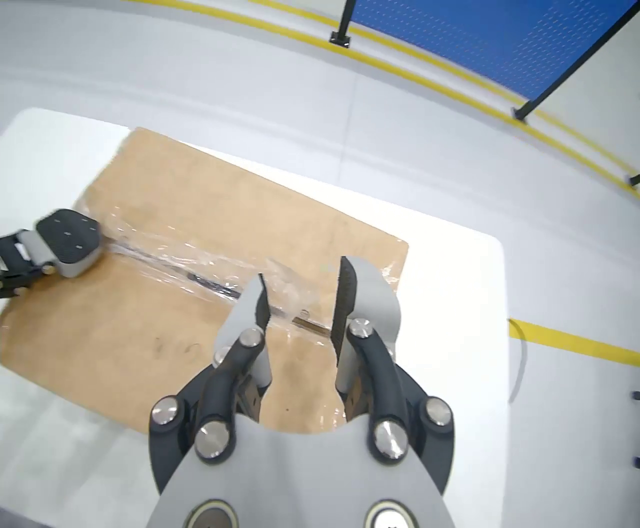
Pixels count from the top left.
I'd like the distance from the camera to point column 87, row 58.
[A] 2.200m
[B] 0.591m
[C] 1.140m
[D] 0.306m
=> C
Find the depth of point column 235, row 19.
[A] 1.413m
[B] 0.651m
=> A
From the camera, how far is point column 242, row 425?
[A] 0.134m
[B] 0.015m
[C] 0.032m
[D] 0.065m
=> D
Could you estimate how far point column 475, row 508 is from the camera?
[A] 0.163m
[B] 0.349m
=> B
Please report the distance between the lens and point column 172, row 135.
[A] 1.586m
[B] 1.095m
=> B
How far back from the lens is point column 175, row 123?
[A] 0.642m
[B] 1.114m
=> B
